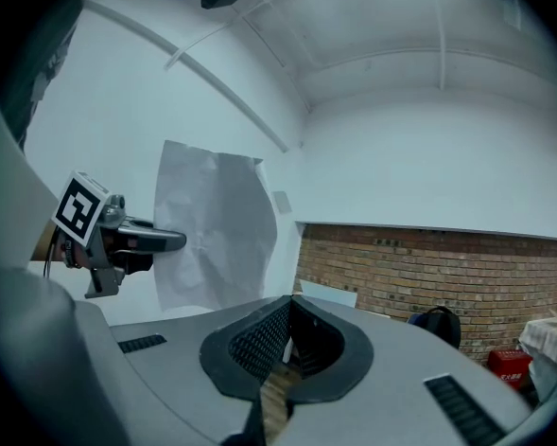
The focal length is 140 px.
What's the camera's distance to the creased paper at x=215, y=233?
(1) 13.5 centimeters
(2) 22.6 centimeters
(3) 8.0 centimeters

2

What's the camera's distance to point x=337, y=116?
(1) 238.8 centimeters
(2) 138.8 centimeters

2

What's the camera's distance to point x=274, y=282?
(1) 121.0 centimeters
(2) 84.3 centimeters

1

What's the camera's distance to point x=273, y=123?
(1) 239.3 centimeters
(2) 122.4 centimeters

2

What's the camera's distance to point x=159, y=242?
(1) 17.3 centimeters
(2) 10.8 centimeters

1

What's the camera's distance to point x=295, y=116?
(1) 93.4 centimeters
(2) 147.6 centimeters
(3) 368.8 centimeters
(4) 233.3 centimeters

2

